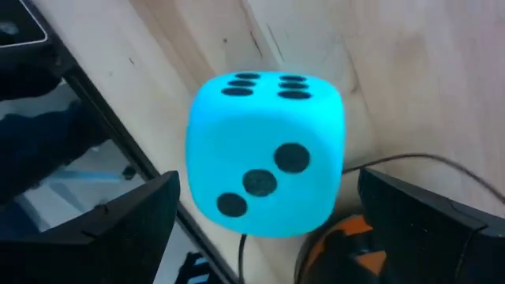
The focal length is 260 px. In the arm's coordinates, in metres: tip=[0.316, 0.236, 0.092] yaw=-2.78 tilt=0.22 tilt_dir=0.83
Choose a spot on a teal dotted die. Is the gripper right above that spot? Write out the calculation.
Teal dotted die: pixel (264, 154)
Where the gripper would land: (280, 164)
Gap right in the picture ≈ -0.008 m
Gap up in the picture ≈ 0.004 m
Picture right, in the arm's axes = (cos(yaw), sin(yaw)) = (cos(-2.78), sin(-2.78)) = (-0.935, -0.354)
Picture up, in the arm's axes = (-sin(yaw), cos(yaw)) = (0.354, -0.935)
Move = gap right · picture right + gap up · picture up = -0.008 · (-0.935, -0.354) + 0.004 · (0.354, -0.935) = (0.009, -0.001) m
New position = tip + move = (0.316, 0.236) + (0.009, -0.001) = (0.325, 0.235) m
Distance to move = √(0.009² + (-0.001)²) = 0.009 m
Lined up (within 0.02 m)? 0.009 < 0.02, so yes
